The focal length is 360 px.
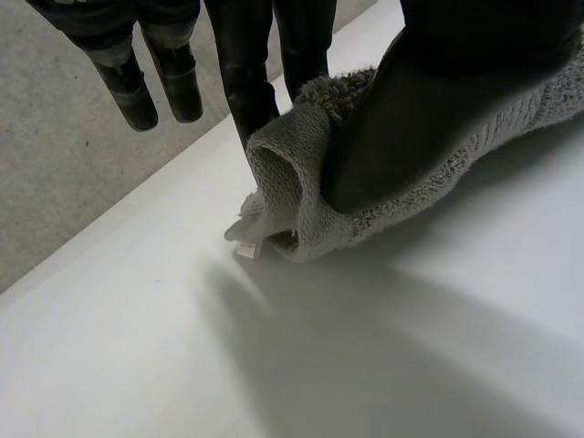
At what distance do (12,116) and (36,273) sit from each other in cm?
23.0

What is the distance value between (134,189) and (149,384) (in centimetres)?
42.0

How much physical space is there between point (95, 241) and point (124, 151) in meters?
0.170

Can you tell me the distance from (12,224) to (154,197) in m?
0.226

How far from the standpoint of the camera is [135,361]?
28.8 centimetres

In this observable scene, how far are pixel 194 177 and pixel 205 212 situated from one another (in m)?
0.116

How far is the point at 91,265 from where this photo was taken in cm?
44.9

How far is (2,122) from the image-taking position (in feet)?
1.659

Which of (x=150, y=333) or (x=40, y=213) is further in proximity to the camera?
(x=40, y=213)

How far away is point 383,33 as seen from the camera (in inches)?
23.85

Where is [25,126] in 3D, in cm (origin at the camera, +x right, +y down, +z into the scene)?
(-39.2, -14.0, 52.0)

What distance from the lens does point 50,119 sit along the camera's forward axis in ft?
1.750

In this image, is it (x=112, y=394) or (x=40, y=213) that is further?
(x=40, y=213)

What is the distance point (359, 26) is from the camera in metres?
0.694

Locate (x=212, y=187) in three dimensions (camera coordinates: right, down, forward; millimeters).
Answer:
(-102, -44, 451)

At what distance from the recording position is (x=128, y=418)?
25.1 cm

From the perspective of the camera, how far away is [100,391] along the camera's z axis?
27.7cm

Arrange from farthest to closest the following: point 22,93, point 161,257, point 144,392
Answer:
point 22,93
point 161,257
point 144,392

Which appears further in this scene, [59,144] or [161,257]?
[59,144]

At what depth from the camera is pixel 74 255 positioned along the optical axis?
50.4 centimetres

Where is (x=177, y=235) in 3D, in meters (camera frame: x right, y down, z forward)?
(-0.129, 0.015, 0.400)

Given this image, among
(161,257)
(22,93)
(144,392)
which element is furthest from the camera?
(22,93)

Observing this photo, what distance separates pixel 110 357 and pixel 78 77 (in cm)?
44.5
